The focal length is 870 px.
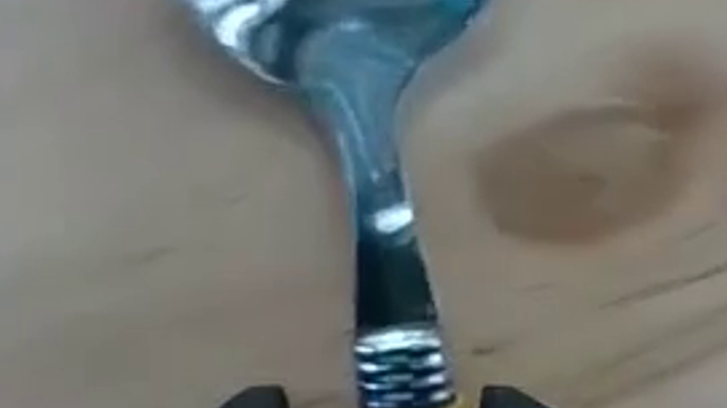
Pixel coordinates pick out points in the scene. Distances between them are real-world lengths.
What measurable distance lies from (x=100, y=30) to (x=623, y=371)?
74 mm

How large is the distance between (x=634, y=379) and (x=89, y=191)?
2.75 inches

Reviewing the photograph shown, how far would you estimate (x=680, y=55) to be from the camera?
4.17 inches

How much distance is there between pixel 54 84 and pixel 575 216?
62 mm

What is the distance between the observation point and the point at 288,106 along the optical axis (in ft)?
0.327

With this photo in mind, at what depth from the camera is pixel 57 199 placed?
0.318 feet

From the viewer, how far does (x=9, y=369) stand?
98mm

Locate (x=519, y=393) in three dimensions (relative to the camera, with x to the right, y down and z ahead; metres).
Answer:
(0.018, 0.023, 0.103)

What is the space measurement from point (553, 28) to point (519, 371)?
41 mm

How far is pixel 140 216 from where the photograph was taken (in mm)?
98

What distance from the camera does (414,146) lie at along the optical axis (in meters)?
0.102

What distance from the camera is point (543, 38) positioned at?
0.103 metres

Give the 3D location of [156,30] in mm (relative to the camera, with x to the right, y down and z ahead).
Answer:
(-23, -19, 97)

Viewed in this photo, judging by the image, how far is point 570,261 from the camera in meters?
0.106

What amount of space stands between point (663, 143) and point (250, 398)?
0.188 feet

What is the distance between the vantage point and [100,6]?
0.314ft

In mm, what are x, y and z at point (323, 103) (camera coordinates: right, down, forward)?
(-5, -11, 96)
